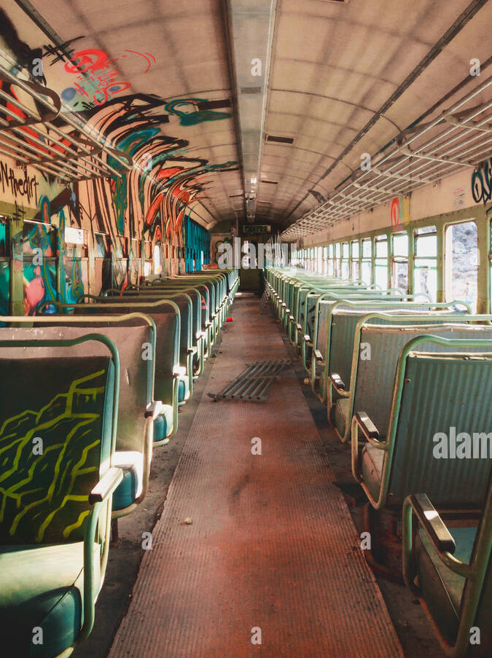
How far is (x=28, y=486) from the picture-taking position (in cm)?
226

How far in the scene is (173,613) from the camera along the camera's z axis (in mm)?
2638

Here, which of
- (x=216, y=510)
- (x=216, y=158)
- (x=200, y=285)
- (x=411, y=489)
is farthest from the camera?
(x=216, y=158)

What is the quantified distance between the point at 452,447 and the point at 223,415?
359 cm

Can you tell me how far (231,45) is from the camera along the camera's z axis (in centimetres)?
481

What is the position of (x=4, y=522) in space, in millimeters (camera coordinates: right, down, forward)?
(-1033, 820, 2252)

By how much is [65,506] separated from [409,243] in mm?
8433

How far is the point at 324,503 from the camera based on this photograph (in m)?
3.79

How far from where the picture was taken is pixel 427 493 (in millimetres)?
2761

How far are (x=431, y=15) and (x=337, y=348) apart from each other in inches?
113

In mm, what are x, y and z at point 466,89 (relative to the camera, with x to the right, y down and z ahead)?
(2221, -2417, 4869)

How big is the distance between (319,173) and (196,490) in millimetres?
8992

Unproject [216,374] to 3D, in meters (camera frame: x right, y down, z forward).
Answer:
(-0.46, 0.70, 8.16)

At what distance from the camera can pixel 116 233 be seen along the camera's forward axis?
8833 millimetres

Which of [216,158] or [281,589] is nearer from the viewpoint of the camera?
[281,589]

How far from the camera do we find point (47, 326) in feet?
12.7

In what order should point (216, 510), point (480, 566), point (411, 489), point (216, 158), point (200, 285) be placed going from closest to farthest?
1. point (480, 566)
2. point (411, 489)
3. point (216, 510)
4. point (200, 285)
5. point (216, 158)

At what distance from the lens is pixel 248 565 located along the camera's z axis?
3.03 metres

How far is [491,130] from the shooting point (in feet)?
14.8

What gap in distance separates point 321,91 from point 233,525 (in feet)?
17.2

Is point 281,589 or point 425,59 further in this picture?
point 425,59

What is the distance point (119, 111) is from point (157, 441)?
451 centimetres

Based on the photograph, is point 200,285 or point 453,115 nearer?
point 453,115
